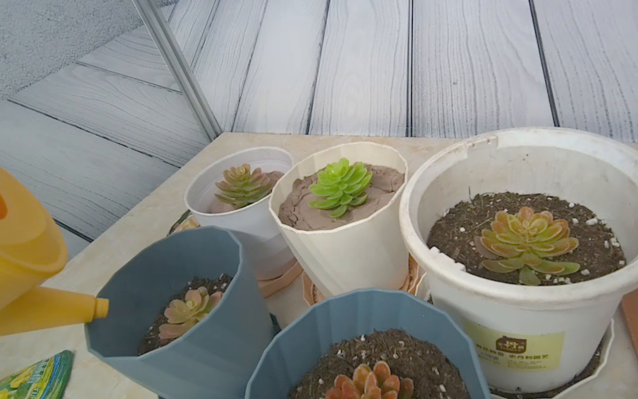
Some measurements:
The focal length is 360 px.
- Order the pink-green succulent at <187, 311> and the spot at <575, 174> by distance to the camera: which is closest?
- the spot at <575, 174>
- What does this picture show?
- Five potted succulents in white, cream and blue pots stand on a pale surface, with a yellow spouted object at the left edge and pale wood-look boards behind.
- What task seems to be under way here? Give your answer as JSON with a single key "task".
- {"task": "probably watering the potted succulents, as a yellow spout is held at the rim of a blue pot"}
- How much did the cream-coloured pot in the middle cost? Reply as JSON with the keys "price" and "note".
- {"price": null, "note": "The photo doesn't show what the pot cost, so I can't tell."}
